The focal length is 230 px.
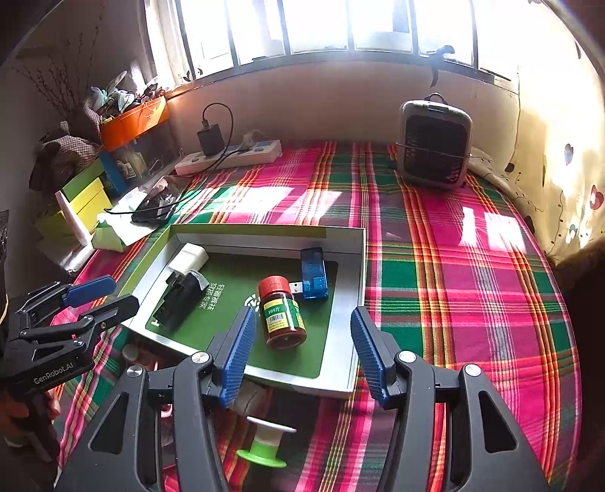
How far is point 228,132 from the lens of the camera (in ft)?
1.78

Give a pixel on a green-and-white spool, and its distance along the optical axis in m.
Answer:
(267, 442), 0.109 m

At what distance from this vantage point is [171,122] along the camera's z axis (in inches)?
21.45

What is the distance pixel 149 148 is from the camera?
0.51 metres

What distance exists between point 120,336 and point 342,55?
24.05 inches

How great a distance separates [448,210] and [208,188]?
15.95 inches

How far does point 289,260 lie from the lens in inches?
9.68

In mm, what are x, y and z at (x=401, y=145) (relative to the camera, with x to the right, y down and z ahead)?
(153, -165, 305)

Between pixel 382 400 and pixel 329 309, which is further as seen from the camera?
pixel 329 309

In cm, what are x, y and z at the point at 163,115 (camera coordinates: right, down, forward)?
(-39.4, -39.8, 49.6)

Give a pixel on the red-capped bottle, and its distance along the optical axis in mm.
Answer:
(280, 316), 165 mm

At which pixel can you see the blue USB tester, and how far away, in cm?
(314, 273), 20.9 cm

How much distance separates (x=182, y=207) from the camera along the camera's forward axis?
366mm

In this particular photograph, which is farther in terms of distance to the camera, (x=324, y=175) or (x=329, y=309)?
(x=324, y=175)

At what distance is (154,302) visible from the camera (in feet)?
0.74

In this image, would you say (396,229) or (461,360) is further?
(396,229)

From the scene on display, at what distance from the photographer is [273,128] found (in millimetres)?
510

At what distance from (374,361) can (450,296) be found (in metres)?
0.16

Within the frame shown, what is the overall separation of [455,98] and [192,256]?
0.57 meters

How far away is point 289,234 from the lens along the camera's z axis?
0.24 metres
